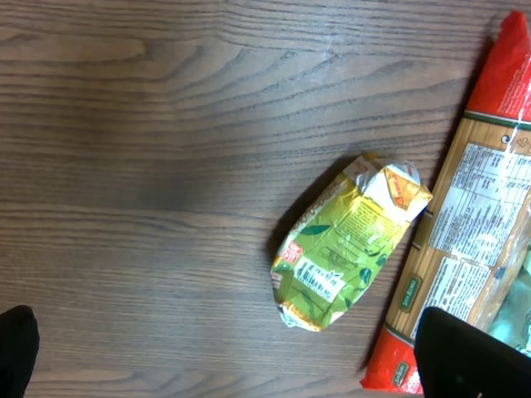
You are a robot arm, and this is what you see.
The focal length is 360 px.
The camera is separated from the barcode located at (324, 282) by 262 millimetres.
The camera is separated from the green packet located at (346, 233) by 244 millimetres.
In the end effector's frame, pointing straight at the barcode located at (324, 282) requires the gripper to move down.
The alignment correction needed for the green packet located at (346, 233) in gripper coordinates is 85 millimetres right and 56 millimetres down.
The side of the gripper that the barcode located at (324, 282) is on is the right.
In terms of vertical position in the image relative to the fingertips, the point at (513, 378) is further down.
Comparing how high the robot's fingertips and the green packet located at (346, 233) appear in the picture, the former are lower.
